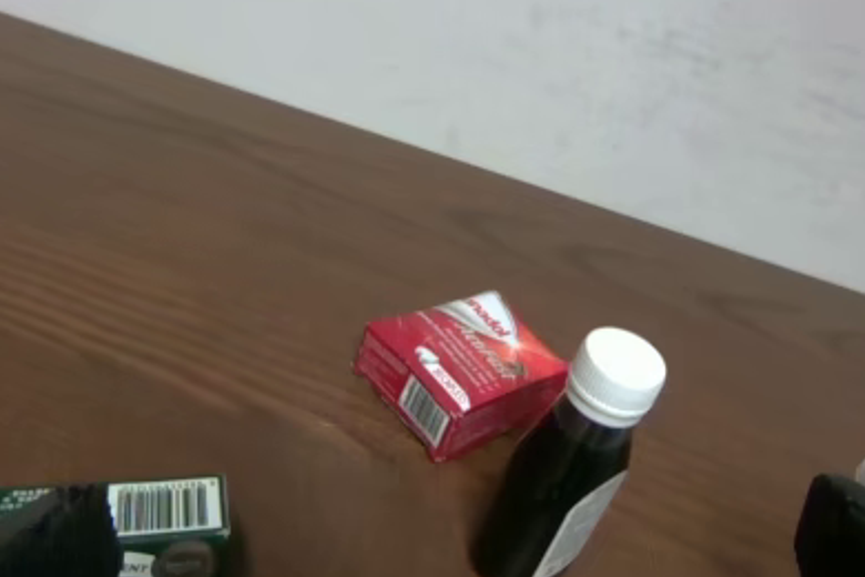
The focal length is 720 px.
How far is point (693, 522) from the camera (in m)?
0.34
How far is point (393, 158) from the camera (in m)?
0.61
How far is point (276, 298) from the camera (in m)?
0.41
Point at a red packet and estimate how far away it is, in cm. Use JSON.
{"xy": [458, 376], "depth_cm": 33.0}
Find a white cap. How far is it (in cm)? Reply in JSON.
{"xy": [619, 376], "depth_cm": 24.1}
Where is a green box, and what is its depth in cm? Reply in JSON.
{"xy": [158, 549], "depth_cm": 20.2}
